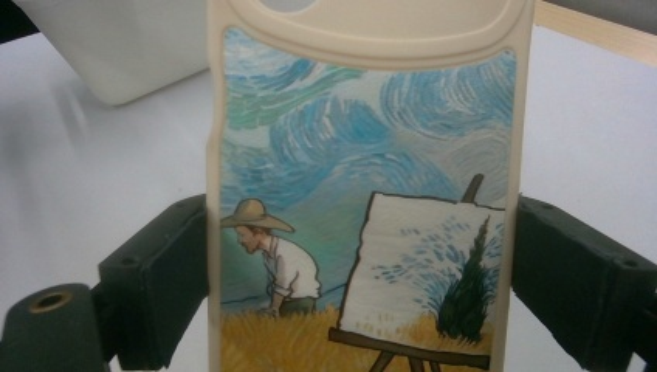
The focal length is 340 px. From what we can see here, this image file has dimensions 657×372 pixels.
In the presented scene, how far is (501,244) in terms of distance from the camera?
77 mm

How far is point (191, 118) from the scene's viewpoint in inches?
11.12

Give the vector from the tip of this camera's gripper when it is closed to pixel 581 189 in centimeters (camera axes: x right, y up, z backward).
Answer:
(15.0, 0.4, -9.7)

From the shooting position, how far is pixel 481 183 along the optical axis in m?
0.073

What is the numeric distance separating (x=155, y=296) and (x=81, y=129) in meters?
0.296

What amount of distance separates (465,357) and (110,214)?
23.5cm

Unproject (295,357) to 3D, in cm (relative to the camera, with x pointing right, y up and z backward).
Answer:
(-0.8, -4.2, -8.2)

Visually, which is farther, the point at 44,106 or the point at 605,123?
the point at 44,106

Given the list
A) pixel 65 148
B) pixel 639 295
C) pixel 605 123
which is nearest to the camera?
pixel 639 295

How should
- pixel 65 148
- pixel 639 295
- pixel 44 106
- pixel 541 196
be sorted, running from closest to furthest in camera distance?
1. pixel 639 295
2. pixel 541 196
3. pixel 65 148
4. pixel 44 106

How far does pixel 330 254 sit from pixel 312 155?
22 millimetres

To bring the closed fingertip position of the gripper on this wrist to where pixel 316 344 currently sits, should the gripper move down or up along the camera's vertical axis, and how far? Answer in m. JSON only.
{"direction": "down", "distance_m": 0.031}

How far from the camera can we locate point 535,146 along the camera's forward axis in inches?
9.21

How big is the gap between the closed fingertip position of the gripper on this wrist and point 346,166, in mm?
42

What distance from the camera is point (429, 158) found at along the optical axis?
2.82 inches

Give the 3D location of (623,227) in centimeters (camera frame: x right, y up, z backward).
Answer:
(16.9, -2.4, -19.1)

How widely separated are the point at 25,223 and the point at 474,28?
29.0cm

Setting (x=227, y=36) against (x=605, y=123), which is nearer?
(x=227, y=36)

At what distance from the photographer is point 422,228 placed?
0.073m

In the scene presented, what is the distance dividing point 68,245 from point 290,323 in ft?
0.677

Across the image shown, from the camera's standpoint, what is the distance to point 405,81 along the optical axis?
0.070 metres

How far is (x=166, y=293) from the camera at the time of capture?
0.064 m

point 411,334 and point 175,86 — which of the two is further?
point 175,86

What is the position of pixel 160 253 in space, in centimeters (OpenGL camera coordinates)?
(-3.0, -1.2, -6.0)

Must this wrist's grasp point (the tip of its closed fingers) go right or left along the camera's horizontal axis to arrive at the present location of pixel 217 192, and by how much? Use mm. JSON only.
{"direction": "left", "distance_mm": 33}

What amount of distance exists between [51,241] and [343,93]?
241mm

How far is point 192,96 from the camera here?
300 mm
